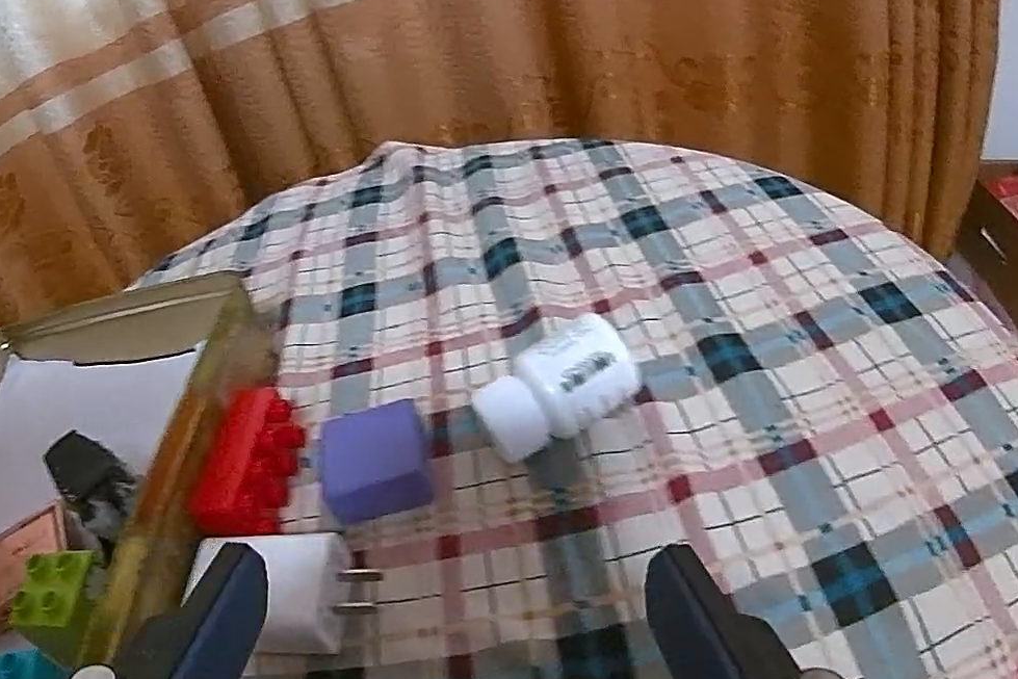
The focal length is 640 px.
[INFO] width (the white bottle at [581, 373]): 3.4 cm
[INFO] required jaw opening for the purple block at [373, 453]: 4.1 cm
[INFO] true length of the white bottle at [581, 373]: 5.6 cm
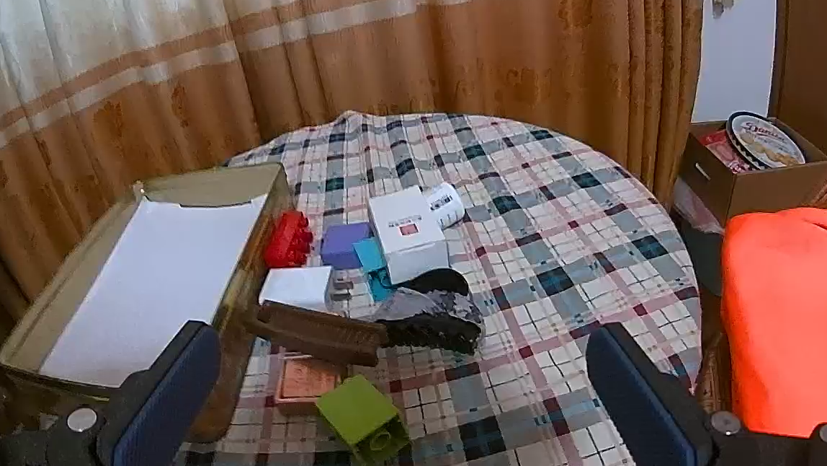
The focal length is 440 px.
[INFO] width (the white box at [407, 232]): 4.1 cm
